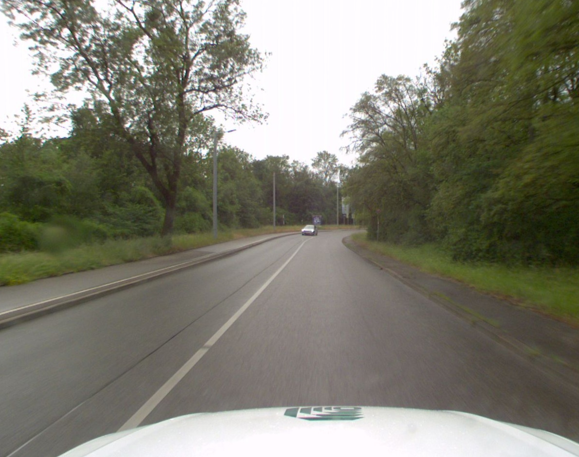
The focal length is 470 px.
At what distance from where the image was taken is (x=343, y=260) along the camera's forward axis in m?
23.8

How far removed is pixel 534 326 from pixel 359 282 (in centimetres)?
719

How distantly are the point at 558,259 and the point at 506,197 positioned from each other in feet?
17.5

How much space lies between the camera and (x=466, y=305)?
8176mm

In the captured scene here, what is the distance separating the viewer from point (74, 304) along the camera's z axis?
991cm

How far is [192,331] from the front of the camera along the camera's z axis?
732cm

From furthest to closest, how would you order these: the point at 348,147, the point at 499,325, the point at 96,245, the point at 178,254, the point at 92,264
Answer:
the point at 348,147
the point at 178,254
the point at 96,245
the point at 92,264
the point at 499,325

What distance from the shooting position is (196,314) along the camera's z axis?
884 cm

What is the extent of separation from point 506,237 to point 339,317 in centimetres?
1096

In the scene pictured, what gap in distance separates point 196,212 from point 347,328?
3939cm

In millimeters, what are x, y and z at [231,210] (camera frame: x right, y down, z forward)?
(-6316, -1945, 52961)

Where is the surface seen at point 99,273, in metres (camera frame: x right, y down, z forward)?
(-6.03, 1.44, 15.48)

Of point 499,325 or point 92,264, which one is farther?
point 92,264

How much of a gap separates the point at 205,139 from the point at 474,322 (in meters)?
49.6

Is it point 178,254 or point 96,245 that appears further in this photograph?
point 178,254

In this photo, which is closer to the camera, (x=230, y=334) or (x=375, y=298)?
(x=230, y=334)

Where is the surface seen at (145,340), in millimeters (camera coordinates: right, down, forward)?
(-1982, 1547, 6723)

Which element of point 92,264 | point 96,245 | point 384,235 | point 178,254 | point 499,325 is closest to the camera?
point 499,325

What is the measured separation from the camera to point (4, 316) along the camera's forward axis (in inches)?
326

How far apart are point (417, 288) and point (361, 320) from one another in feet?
14.0

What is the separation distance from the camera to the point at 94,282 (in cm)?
1329

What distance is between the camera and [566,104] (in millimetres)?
5712

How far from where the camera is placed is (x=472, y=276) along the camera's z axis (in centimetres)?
1187
